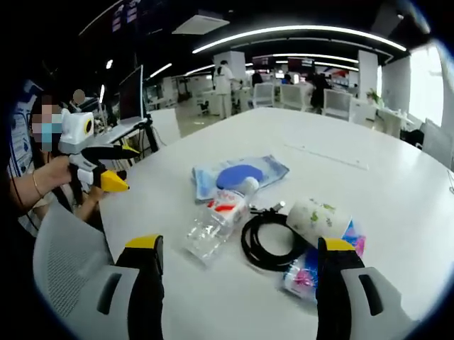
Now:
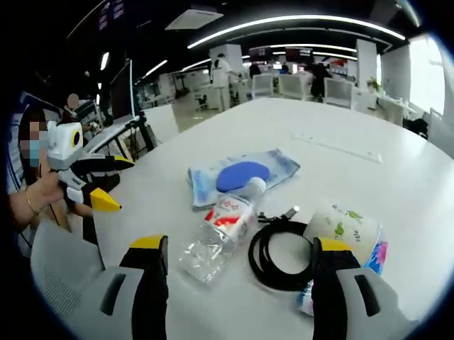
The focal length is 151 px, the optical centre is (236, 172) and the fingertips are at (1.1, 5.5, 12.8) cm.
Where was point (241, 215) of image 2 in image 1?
[236, 204]
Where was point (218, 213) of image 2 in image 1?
[218, 201]
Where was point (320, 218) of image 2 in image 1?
[299, 208]
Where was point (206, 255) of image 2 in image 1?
[205, 238]
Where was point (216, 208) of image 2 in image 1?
[216, 198]
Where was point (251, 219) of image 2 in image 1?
[244, 209]
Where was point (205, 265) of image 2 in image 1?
[204, 247]
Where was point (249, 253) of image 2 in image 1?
[241, 238]
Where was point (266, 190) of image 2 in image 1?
[258, 188]
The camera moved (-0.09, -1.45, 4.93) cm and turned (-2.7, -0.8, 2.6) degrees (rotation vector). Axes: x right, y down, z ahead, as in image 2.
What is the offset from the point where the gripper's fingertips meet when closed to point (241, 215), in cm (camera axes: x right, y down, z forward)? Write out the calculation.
In image 1: (236, 204)
Lens distortion: small
With the camera's turn undone = (236, 204) rotated by (2.7, 0.8, -2.6) degrees = (239, 197)
Disparity in y = 197 - 215 = -18 px
Pixels from centre = 197 - 172 = 25 px
Depth = (focal length * move down - pixels from centre * move ahead) / disparity = (151 * (-1.45) - 25 * 4.93) / (-18) = (-218.95 - 123.25) / (-18) = -342.2 / (-18) = 19.0 cm
Right of the camera: about 0.6 cm
Down from the camera: about 5.6 cm
From the fingertips = (right, down, depth) - fingertips = (0.6, 5.6, 19.0) - (1.1, 5.5, 12.8) = (-0.5, 0.1, 6.2) cm
Would closing now pinch that exact spot? no
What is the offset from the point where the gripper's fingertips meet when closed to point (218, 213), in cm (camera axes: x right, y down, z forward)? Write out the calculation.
In image 1: (218, 201)
Lens distortion: small
With the camera's turn undone = (218, 201) rotated by (2.7, 0.8, -2.6) degrees = (221, 194)
Disparity in y = 194 - 213 = -19 px
Pixels from centre = 194 - 172 = 22 px
Depth = (focal length * move down - pixels from centre * move ahead) / disparity = (151 * (-1.45) - 22 * 4.93) / (-19) = (-218.95 - 108.46) / (-19) = -327.41 / (-19) = 17.2 cm
Right of the camera: about -2.1 cm
Down from the camera: about 4.9 cm
From the fingertips = (right, down, depth) - fingertips = (-2.1, 4.9, 17.2) - (1.1, 5.5, 12.8) = (-3.2, -0.6, 4.4) cm
Would closing now pinch that exact spot? no
